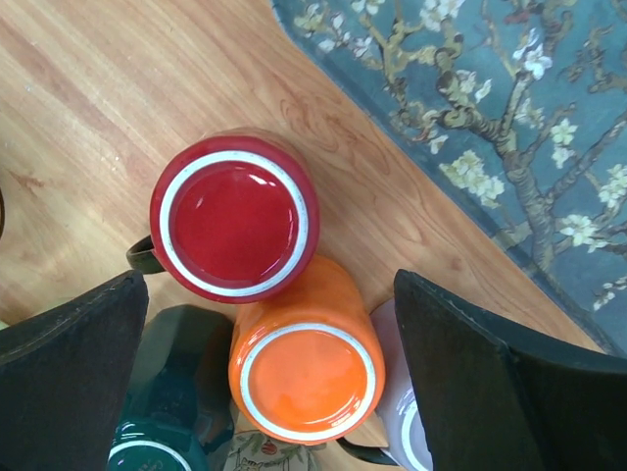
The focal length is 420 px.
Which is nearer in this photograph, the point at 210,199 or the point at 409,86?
the point at 210,199

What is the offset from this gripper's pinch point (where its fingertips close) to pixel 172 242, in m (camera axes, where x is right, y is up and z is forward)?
(-0.045, 0.014, 0.043)

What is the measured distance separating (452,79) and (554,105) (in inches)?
2.58

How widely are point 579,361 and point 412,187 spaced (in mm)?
211

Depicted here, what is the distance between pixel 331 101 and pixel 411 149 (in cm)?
5.8

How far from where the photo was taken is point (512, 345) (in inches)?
3.45

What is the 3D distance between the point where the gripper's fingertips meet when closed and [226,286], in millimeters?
55

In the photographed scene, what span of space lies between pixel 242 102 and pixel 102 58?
0.297 feet

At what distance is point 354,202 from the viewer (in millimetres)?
282

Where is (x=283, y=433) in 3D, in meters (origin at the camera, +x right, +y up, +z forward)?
(-0.016, -0.104, 0.221)

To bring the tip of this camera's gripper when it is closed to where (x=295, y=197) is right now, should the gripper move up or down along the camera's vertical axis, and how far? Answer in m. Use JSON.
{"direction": "up", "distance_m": 0.034}

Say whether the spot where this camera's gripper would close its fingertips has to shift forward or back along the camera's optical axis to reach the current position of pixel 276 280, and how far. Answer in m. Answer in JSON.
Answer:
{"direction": "forward", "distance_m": 0.052}

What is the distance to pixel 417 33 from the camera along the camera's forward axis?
0.835 ft

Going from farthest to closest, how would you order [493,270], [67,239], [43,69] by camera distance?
[493,270] > [67,239] > [43,69]

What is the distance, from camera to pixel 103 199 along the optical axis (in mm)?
266

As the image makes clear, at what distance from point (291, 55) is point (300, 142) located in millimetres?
53

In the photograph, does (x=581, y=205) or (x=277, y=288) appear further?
(x=581, y=205)

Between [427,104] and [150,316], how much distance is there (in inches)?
9.16

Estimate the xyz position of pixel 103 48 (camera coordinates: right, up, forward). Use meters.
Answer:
(-0.129, 0.115, 0.244)

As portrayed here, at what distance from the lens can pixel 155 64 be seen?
24.9 centimetres

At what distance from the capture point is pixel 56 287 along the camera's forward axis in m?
0.28

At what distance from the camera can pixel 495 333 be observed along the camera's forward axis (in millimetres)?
96

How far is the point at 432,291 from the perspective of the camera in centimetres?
12.6

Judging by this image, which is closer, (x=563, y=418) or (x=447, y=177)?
(x=563, y=418)

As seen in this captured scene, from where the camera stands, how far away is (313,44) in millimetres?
252

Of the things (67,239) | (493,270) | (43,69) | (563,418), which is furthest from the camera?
(493,270)

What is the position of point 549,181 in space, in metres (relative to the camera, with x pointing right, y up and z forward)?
(0.150, 0.035, 0.283)
